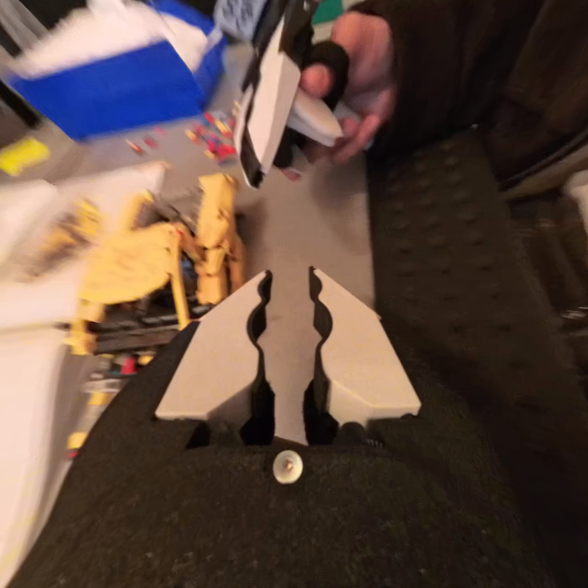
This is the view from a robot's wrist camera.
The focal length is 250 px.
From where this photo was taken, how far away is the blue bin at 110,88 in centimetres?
about 37.9 centimetres
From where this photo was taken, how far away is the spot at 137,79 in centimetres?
about 36.6 centimetres
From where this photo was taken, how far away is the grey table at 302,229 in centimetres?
about 25.0 centimetres
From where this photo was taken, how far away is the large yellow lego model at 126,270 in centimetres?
about 17.2 centimetres
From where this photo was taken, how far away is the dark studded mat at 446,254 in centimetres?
about 17.9 centimetres
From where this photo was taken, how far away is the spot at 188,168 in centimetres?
about 34.6 centimetres
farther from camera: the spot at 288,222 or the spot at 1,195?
the spot at 1,195
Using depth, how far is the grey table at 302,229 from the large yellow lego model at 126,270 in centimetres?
about 15.5 centimetres
